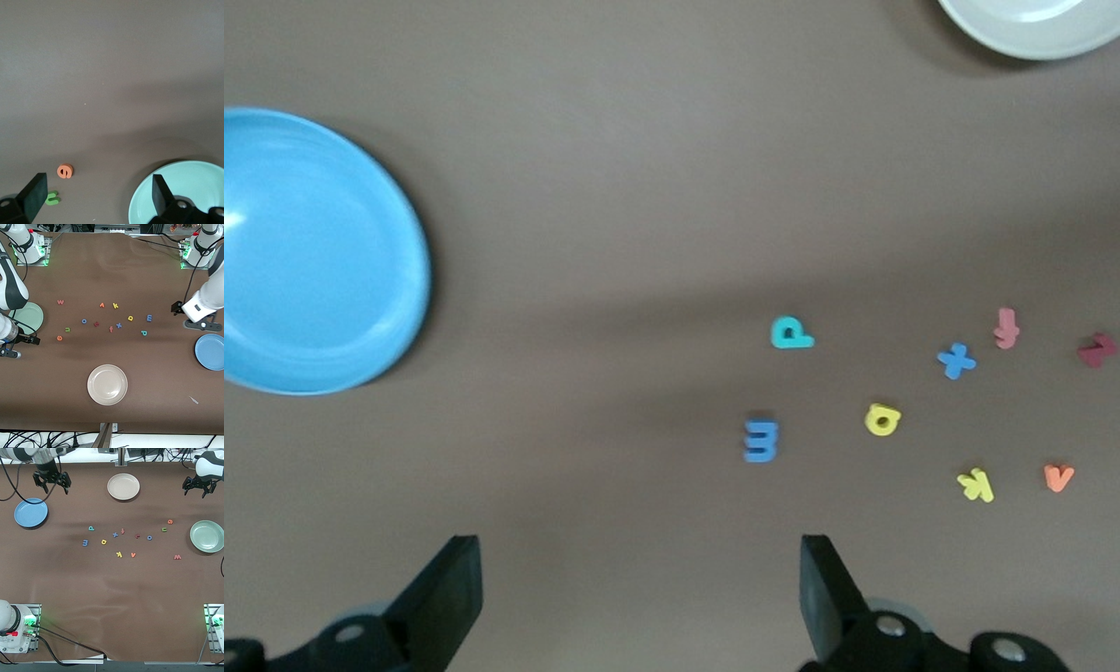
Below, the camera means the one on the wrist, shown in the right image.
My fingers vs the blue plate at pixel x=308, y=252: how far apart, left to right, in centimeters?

Left 25.9 cm

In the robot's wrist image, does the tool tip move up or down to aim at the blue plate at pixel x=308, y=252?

Up

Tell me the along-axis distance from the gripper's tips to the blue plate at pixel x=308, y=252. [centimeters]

~23.9 cm

